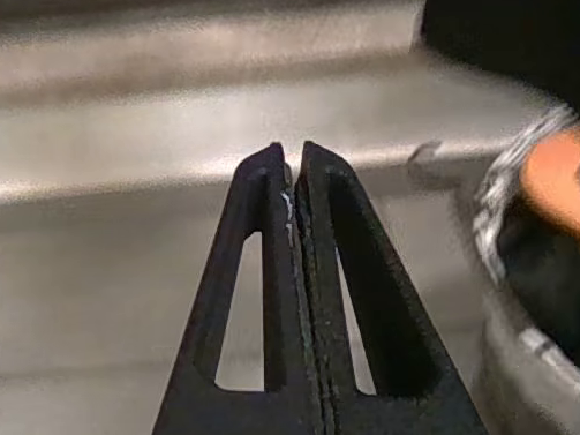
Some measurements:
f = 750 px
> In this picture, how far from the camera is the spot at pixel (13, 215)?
Maybe 1.01 metres.
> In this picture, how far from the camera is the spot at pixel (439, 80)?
Maybe 0.96 metres.
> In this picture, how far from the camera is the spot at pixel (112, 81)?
Maybe 0.87 metres.
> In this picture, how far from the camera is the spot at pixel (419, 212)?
Maybe 1.05 metres.
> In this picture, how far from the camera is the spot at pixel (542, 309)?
Maybe 0.64 metres.
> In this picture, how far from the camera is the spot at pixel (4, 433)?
Maybe 0.84 metres.
